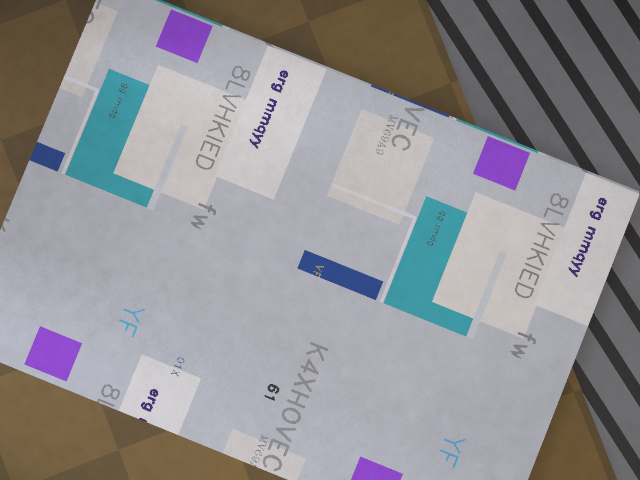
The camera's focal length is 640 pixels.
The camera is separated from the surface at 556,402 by 20.3 centimeters.
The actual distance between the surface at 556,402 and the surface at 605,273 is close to 4.4 centimeters.
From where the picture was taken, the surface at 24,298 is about 20.4 centimeters away.
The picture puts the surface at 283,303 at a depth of 20.4 centimeters.
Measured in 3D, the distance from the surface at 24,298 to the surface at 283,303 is 8.2 centimeters.
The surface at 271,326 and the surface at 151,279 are 4.1 centimeters apart.
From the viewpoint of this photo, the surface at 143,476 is 22.8 centimeters away.
